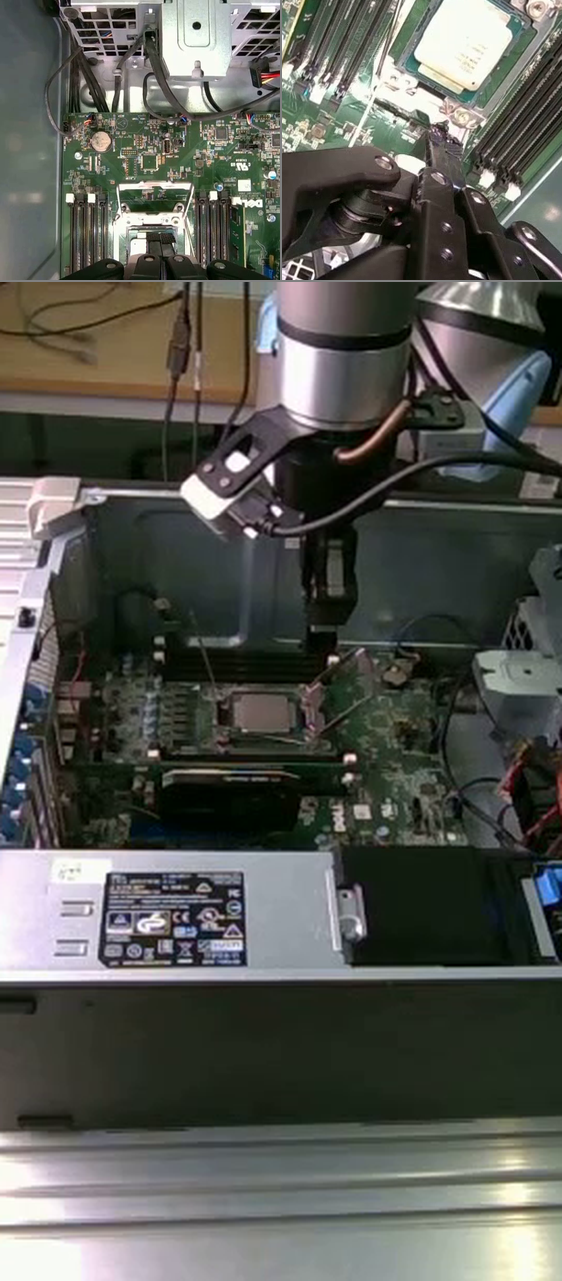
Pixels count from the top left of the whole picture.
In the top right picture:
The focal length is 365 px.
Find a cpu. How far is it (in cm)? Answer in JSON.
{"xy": [466, 40], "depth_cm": 19.4}
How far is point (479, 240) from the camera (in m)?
0.10
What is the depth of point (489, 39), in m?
0.19
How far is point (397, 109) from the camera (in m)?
0.23
